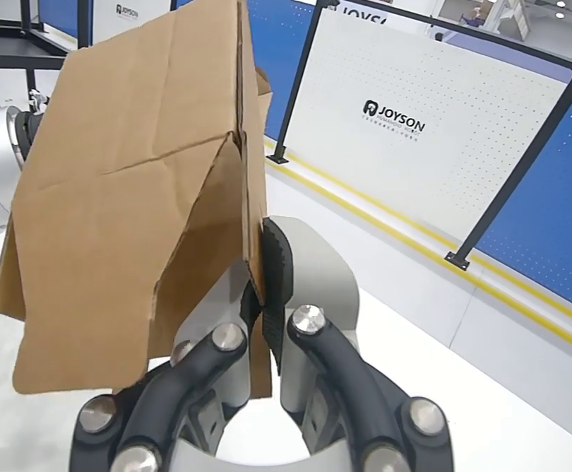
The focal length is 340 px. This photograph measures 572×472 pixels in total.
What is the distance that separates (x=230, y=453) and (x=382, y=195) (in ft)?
6.145

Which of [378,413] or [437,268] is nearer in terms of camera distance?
[378,413]

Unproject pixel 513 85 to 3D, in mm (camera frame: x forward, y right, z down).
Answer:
(1502, 1033, -677)

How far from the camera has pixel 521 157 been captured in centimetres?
160.8

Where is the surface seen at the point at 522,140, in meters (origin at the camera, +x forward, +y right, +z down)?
(1.575, 1.109, -0.440)

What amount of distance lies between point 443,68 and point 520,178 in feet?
2.166

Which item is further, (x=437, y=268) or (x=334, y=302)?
(x=437, y=268)

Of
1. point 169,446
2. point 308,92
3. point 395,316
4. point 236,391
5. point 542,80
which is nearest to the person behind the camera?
point 169,446

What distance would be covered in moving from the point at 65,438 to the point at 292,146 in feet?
6.768

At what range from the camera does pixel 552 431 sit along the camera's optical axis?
0.444 meters

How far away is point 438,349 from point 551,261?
1782 millimetres

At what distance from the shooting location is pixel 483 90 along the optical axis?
157.1cm

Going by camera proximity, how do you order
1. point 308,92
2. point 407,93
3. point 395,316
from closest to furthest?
point 395,316 < point 407,93 < point 308,92

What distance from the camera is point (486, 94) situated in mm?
1572

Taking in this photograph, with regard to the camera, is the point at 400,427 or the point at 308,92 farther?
the point at 308,92

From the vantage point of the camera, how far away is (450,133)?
171.7 centimetres

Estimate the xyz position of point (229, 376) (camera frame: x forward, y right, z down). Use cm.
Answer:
(8.2, -1.4, 3.3)

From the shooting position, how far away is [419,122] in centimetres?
176.6

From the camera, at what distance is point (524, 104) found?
59.59 inches

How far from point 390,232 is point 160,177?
6.644ft

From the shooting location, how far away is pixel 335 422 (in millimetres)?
76

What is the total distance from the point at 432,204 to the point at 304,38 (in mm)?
1211

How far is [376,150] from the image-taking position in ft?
6.388
